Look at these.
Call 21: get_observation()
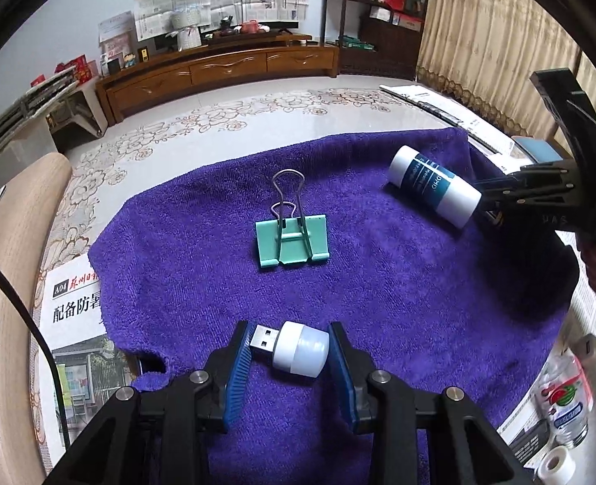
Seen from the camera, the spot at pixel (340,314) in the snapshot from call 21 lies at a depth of 0.13 metres.
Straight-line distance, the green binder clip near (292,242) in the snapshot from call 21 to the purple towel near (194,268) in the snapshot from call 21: 0.06 metres.
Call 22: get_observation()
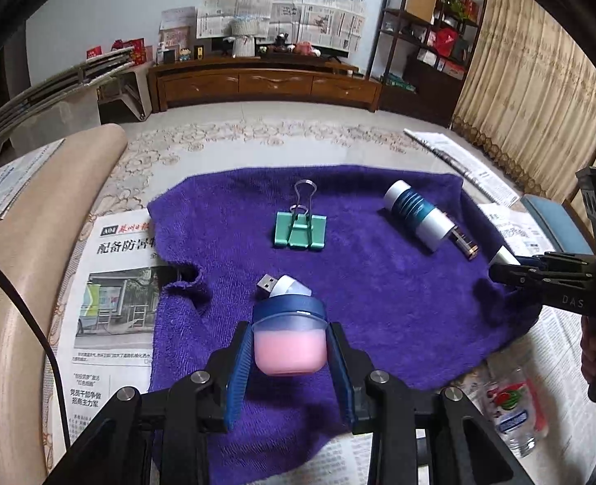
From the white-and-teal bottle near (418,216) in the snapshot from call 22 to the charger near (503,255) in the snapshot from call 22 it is 0.10 metres.
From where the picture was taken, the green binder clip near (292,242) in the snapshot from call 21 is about 0.15 metres away.
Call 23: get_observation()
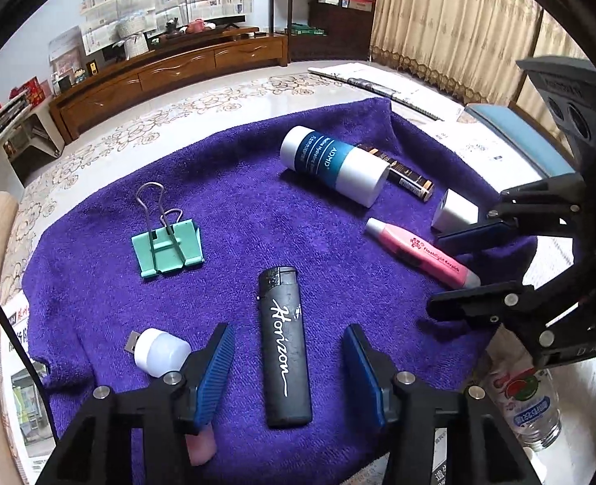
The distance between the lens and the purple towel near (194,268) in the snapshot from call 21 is 0.14 metres.
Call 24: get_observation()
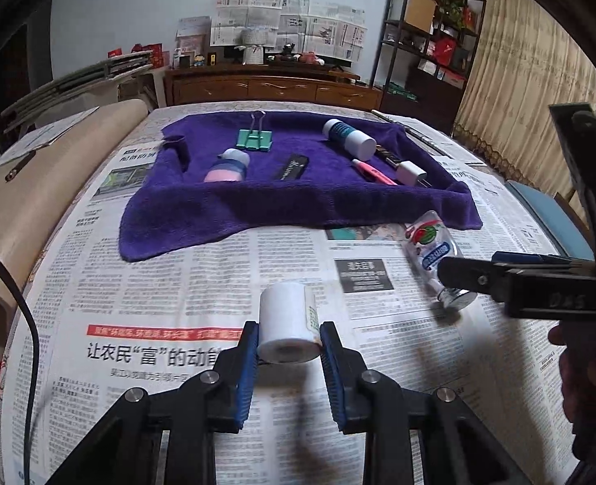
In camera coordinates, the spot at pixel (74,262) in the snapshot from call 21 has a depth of 0.15 metres.
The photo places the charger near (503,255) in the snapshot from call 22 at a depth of 0.18 metres.
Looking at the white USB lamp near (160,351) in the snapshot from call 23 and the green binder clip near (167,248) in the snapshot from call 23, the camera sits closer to the white USB lamp.
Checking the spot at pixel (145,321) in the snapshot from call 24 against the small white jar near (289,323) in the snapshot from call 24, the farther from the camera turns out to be the spot at pixel (145,321) in the snapshot from call 24.
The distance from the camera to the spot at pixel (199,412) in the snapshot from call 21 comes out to 0.06 metres.
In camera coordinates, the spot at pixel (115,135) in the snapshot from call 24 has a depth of 0.31 metres.
